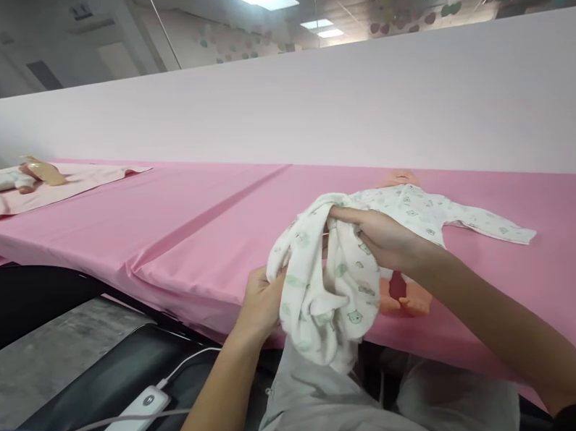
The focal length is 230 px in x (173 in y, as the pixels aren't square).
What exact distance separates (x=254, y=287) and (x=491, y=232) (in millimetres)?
489

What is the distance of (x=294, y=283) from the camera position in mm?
205

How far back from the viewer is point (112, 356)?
2.098ft

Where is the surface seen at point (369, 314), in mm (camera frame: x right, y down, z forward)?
(89, 141, 229)

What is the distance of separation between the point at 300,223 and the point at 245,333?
0.525ft

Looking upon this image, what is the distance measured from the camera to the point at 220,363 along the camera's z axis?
23.5 cm

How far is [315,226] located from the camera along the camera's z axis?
0.661ft

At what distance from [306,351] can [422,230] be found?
0.313 meters

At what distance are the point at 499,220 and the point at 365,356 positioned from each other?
599 millimetres

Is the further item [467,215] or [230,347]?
[467,215]

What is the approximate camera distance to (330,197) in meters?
0.219

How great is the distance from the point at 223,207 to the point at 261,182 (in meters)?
0.230

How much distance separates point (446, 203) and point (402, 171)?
0.159 meters

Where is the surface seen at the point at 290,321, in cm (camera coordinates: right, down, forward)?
(0.3, 13.4, 21.4)

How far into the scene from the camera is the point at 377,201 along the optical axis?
469 mm

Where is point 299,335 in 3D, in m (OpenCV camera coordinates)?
(0.012, 0.154, 0.214)

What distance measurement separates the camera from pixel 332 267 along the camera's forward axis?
22.6 cm

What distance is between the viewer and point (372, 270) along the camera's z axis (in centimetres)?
20.8

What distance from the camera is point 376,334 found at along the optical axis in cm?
29.4
